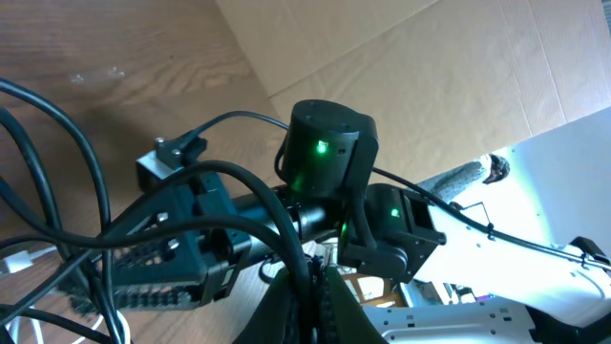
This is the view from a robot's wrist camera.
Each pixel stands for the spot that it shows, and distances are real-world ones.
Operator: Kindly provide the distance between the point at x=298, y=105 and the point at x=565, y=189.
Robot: Looks like 3.510m.
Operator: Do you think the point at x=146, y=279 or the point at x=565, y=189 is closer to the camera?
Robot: The point at x=146, y=279 is closer to the camera.
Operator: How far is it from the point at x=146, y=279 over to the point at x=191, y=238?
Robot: I'd say 0.033m.
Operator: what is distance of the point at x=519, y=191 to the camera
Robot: The camera is 2.908m from the point at x=519, y=191.
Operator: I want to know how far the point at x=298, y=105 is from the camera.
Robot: The camera is 0.229m from the point at x=298, y=105.
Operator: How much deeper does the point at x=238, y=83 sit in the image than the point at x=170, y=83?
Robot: Depth difference is 0.230m.
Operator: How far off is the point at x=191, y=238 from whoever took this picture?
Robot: That's 0.193m.
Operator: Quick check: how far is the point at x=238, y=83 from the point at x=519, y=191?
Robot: About 3.080m.
